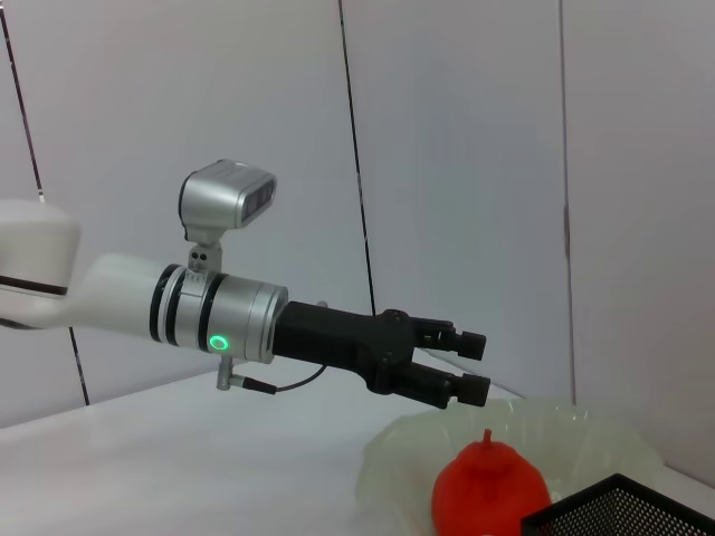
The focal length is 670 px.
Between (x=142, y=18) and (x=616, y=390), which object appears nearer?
(x=616, y=390)

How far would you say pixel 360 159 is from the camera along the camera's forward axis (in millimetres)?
931

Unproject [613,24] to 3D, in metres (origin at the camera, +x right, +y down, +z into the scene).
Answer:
(0.192, -0.190, 0.528)

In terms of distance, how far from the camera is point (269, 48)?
86.4 centimetres

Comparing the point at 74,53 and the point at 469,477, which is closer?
the point at 469,477

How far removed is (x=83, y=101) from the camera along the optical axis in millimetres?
783

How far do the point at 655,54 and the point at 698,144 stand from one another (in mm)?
75

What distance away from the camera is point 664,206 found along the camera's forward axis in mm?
519

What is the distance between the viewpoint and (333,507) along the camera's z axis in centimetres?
55.8

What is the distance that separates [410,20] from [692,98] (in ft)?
1.213

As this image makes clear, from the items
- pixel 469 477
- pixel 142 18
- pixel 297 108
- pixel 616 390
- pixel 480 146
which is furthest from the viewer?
pixel 297 108

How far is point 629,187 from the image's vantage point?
1.783 feet

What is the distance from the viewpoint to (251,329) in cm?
44.6

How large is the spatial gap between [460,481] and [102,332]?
0.532 meters

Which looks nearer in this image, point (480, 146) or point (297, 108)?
point (480, 146)

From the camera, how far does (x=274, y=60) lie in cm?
86.9

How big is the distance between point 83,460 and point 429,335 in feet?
1.327

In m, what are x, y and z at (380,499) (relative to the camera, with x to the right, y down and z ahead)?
(0.011, 0.165, 0.487)

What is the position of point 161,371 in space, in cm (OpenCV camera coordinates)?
(-26.2, 13.1, 87.4)

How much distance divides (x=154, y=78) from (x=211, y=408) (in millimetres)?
395

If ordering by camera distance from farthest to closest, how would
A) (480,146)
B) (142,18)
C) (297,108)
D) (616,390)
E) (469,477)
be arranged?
1. (297,108)
2. (142,18)
3. (480,146)
4. (616,390)
5. (469,477)

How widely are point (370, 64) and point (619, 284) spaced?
44.7 cm

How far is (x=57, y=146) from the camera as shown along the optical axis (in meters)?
0.780
